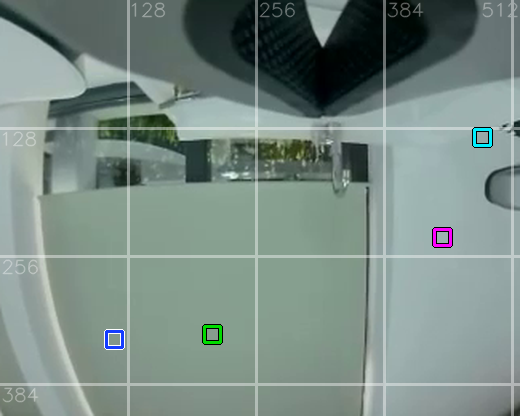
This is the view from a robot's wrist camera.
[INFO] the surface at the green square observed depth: 99.3cm
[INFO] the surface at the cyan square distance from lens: 80.8cm
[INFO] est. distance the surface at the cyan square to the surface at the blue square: 196.0cm
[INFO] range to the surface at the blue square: 99.7cm
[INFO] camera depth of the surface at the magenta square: 80.6cm
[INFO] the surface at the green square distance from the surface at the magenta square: 108.1cm
